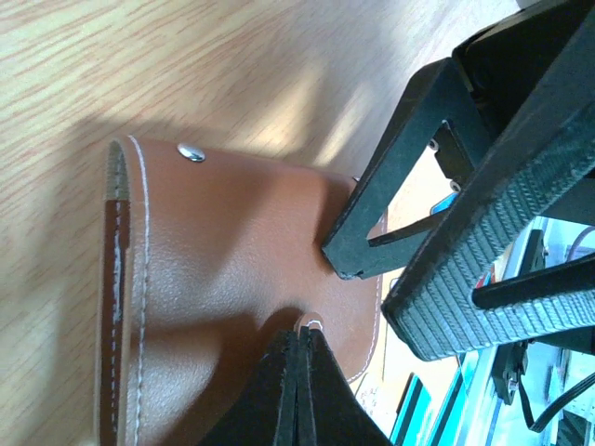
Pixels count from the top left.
Operator: What's the distance to the spot at pixel x=101, y=111 from the camera position? Measure in inches.
Robot: I'd say 3.1 inches.
Operator: What distance is the spot at pixel x=143, y=257 from the camera at? Measure in inches.
Robot: Roughly 3.0 inches.
Operator: Tell me the distance between the camera and the spot at pixel x=267, y=98. Measure in inches.
Robot: 4.5 inches, roughly.
